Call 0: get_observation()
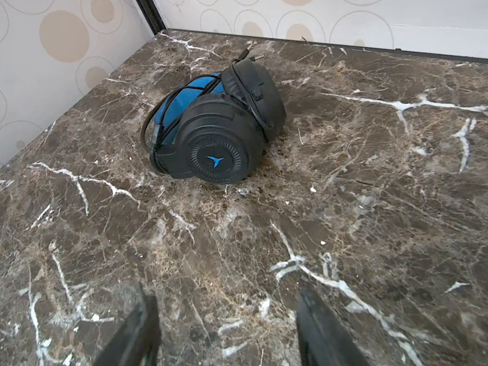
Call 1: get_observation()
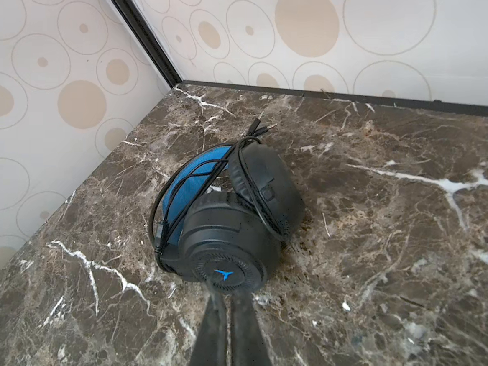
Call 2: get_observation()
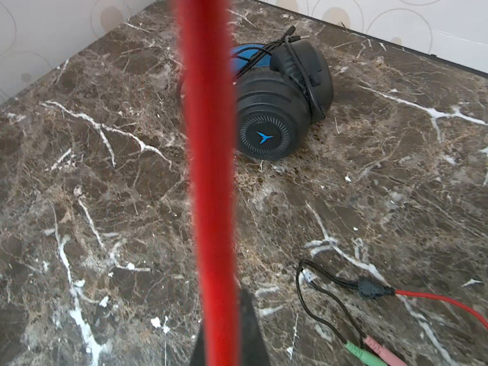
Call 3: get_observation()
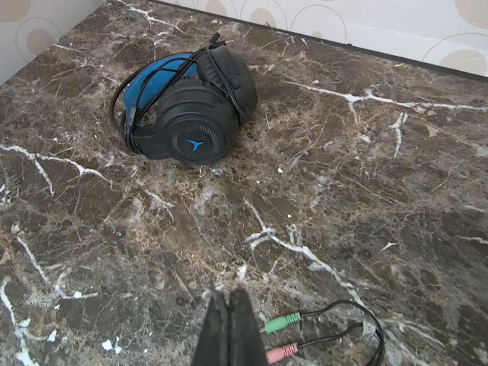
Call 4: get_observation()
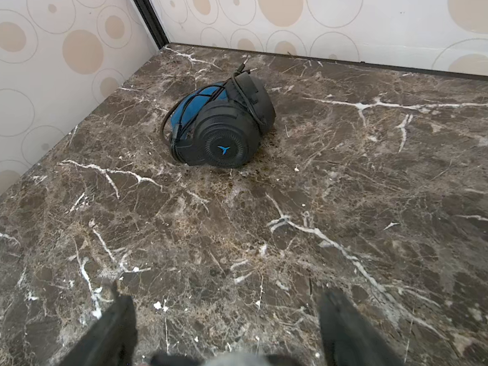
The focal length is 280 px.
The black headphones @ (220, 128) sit 30.8 cm from the gripper's fingertips.
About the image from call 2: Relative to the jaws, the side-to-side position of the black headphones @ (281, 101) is 5.7 cm right.
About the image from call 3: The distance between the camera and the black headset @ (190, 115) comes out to 30.7 cm.
